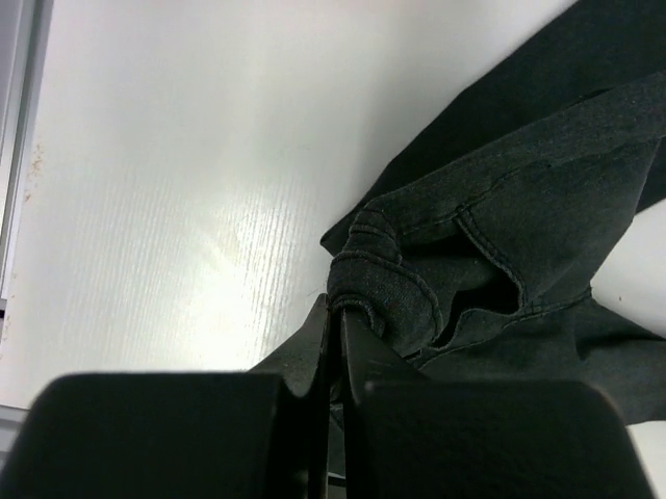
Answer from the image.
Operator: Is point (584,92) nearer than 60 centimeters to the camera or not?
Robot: Yep.
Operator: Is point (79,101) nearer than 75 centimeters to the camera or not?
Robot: Yep.
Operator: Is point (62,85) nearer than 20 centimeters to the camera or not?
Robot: Nope.
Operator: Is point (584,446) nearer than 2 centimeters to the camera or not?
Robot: Nope.
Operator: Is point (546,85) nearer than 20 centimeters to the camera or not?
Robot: Nope.
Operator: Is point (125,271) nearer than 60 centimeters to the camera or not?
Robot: Yep.
